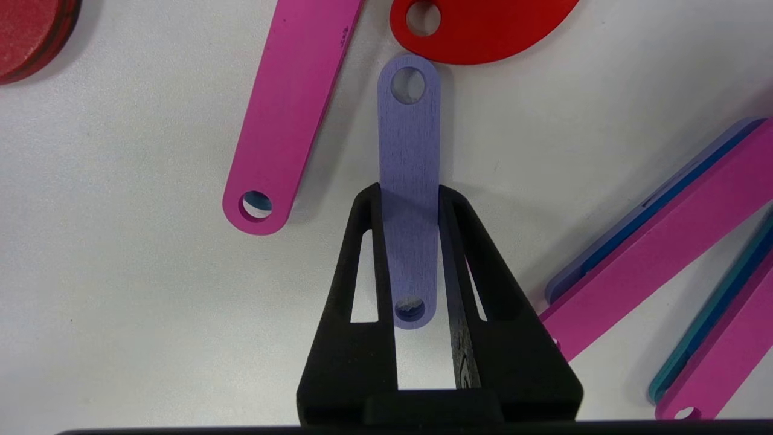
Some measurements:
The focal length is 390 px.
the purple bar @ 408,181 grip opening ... 1.7 cm
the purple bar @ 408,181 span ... 8.5 cm
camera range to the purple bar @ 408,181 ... 11.3 cm
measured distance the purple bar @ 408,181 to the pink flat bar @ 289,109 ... 3.9 cm
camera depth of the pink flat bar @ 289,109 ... 10.6 cm
